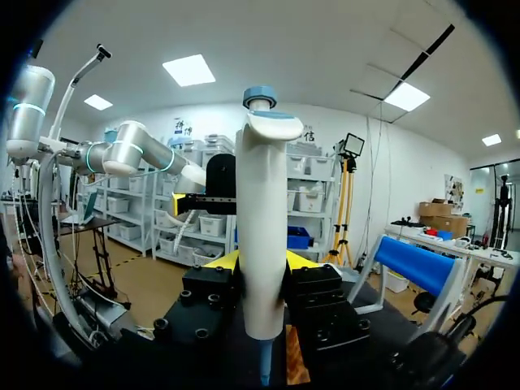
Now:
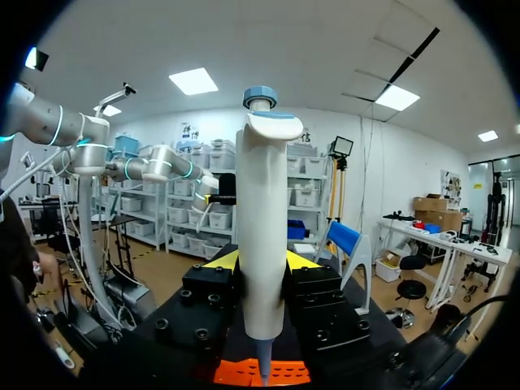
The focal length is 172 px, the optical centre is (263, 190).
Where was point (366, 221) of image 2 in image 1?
[372, 228]
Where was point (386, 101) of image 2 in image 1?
[395, 100]
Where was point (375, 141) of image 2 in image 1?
[383, 143]
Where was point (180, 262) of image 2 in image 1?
[169, 270]
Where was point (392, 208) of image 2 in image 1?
[398, 214]
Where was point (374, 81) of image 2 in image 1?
[385, 77]
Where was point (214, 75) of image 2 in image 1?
[212, 63]
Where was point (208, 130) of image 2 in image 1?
[203, 126]
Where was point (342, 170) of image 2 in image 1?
[350, 172]
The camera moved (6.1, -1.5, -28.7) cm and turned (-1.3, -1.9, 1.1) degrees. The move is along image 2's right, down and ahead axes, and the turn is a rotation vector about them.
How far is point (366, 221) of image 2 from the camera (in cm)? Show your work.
Same point in image 1: (372, 228)
Lens distortion: too large to triangulate
Depth by eye: about 257.3 cm
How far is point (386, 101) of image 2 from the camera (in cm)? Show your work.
Same point in image 1: (395, 100)
Lens distortion: too large to triangulate
Depth by eye: about 186.5 cm
